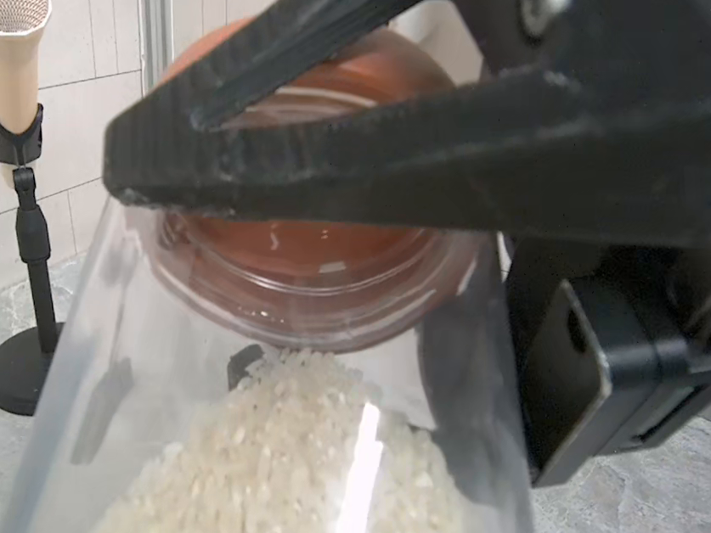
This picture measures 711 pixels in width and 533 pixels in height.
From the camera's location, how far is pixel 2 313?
520 millimetres

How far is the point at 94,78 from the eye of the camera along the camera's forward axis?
66.2 cm

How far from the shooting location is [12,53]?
309 mm

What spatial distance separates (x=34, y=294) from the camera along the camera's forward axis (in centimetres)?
42.7
